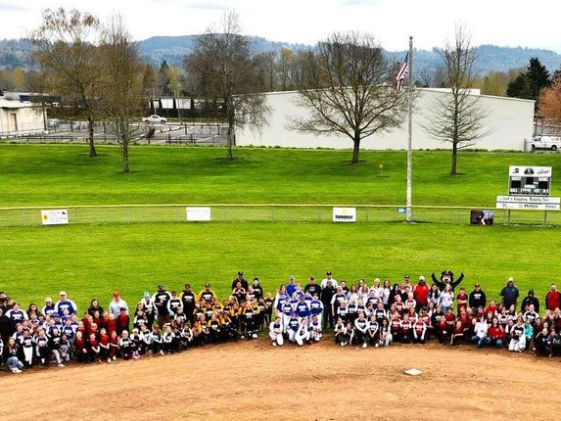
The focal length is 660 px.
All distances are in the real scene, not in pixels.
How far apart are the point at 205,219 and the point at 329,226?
6267 millimetres

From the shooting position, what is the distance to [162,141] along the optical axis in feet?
241

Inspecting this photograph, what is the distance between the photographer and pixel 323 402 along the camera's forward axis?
1401 centimetres

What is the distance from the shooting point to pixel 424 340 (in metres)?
18.0

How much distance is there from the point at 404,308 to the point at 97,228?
19.2 m

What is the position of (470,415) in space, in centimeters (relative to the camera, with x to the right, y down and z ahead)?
(385, 419, 1293)

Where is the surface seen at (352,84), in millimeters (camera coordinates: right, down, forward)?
(6003, -10408, 54063)

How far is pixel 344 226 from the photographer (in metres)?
32.0

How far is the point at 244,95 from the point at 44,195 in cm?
2201

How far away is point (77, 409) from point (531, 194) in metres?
23.0

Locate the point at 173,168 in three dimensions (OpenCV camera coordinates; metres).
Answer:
(-8.38, -3.36, 55.28)

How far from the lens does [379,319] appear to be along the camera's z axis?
1782 cm

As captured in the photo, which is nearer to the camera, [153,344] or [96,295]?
[153,344]

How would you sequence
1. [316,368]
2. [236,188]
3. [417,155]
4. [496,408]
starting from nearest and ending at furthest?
[496,408], [316,368], [236,188], [417,155]

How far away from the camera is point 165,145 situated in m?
67.4

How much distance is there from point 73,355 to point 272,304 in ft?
17.8

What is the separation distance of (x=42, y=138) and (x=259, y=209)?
4602 centimetres

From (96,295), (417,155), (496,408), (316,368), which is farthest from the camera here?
(417,155)

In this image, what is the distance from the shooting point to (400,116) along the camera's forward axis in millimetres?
57089

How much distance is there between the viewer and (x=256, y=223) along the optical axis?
3324 cm

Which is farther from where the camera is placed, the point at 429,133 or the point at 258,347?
the point at 429,133

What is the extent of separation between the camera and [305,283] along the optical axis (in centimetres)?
2337

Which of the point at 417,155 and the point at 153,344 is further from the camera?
the point at 417,155
